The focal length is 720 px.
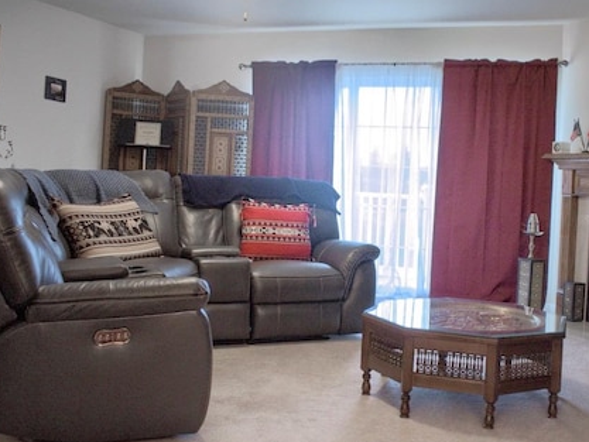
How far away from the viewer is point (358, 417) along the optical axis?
9.19ft

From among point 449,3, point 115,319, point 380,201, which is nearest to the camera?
point 115,319

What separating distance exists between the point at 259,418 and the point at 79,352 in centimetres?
77

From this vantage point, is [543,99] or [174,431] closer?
[174,431]

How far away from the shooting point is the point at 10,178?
8.62 feet

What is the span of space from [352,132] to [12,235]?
13.0ft

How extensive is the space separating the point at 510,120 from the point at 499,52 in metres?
0.58

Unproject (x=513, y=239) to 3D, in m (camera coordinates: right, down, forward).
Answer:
(1.71, 0.14, 5.50)

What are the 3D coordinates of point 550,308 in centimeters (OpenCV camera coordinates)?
(198, 68, 542)

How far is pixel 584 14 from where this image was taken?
16.6ft

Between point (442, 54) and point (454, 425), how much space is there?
3.80 meters

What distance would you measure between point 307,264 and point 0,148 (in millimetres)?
2557

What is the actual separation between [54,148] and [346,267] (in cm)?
277

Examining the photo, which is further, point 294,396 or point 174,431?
point 294,396

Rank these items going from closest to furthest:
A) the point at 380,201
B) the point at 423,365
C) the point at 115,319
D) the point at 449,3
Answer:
the point at 115,319, the point at 423,365, the point at 449,3, the point at 380,201

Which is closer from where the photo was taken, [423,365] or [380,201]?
[423,365]

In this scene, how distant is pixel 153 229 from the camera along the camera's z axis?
4.26 m

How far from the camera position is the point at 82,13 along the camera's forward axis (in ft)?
19.1

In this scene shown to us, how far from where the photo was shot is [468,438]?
258 centimetres

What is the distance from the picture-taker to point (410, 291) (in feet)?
19.2

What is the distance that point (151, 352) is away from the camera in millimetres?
2393

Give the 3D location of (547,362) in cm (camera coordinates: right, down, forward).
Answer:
(103, 57, 284)

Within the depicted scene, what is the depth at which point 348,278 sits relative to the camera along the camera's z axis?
13.7 feet
